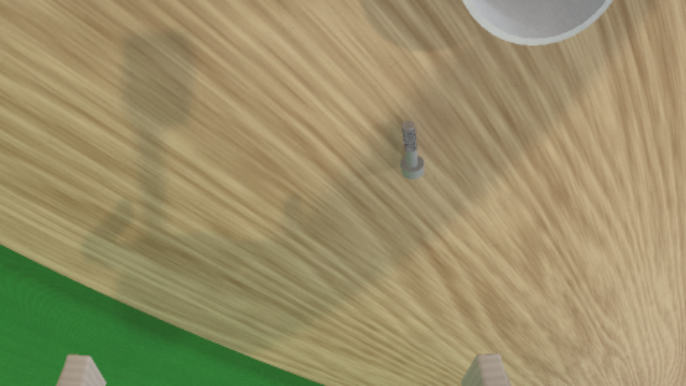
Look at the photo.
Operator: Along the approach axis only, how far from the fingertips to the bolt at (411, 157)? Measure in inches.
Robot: Around 7.0 in
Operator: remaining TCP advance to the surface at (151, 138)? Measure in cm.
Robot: Around 17.8 cm
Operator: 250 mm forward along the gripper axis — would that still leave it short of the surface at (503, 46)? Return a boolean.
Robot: False
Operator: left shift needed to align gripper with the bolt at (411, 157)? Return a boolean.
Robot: False
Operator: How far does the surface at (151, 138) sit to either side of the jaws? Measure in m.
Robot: Left by 0.077 m
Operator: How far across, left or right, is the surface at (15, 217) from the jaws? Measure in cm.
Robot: Left by 19.3 cm
